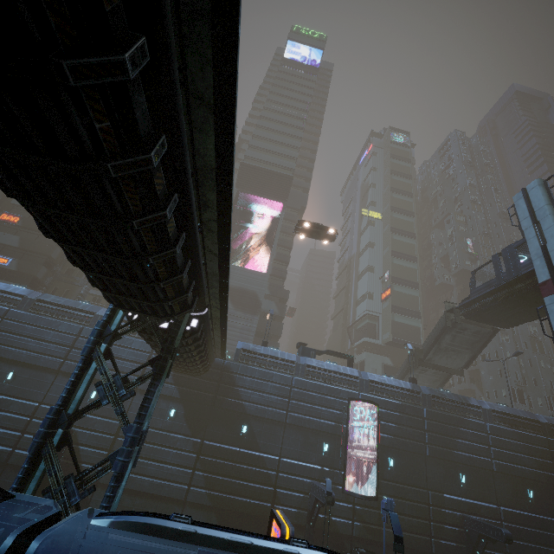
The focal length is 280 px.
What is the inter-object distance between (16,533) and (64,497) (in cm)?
361

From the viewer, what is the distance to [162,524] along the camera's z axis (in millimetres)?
6039

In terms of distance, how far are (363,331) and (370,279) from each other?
10309mm

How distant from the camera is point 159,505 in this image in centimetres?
1870

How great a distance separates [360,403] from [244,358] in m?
10.8

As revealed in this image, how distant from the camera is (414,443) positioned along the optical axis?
75.6ft

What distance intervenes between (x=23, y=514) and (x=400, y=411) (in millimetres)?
24526

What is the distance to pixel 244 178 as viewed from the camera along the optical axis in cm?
4709

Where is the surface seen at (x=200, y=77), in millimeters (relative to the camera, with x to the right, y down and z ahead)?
(-1270, -3309, 4594)

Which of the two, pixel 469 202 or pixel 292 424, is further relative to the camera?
pixel 469 202

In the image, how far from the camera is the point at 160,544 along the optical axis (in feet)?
57.6

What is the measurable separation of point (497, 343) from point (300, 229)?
4149 centimetres

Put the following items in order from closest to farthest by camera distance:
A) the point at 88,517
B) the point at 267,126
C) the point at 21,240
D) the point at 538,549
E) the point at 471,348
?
the point at 88,517, the point at 538,549, the point at 471,348, the point at 21,240, the point at 267,126

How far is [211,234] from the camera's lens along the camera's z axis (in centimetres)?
838

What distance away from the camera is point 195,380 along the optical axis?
22422 mm

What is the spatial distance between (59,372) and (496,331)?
1555 inches

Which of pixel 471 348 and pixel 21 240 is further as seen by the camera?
pixel 21 240

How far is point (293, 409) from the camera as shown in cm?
2269

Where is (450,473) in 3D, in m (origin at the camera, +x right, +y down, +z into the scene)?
(14.20, 16.04, 22.66)

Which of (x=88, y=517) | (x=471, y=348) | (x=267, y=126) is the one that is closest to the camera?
(x=88, y=517)

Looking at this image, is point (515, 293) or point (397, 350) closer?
point (515, 293)

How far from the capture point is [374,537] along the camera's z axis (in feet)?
64.5

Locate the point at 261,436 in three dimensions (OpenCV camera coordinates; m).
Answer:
(-1.18, 12.44, 21.58)
